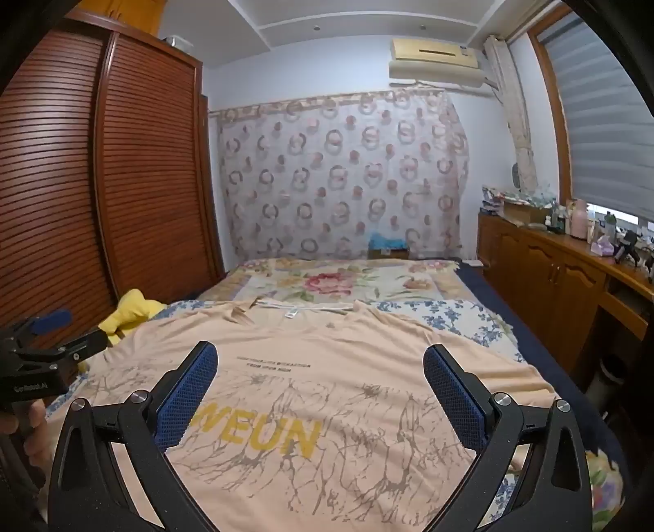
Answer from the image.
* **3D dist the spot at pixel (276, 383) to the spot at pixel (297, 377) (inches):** 1.0
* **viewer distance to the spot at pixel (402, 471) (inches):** 6.1
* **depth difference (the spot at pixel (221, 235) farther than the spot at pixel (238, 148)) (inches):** 12.4
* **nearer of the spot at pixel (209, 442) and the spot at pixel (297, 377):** spot at pixel (209, 442)
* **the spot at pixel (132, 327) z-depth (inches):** 23.4
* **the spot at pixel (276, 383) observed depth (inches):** 11.1
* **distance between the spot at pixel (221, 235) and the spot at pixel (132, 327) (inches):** 75.9
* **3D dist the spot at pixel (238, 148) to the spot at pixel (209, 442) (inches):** 94.4
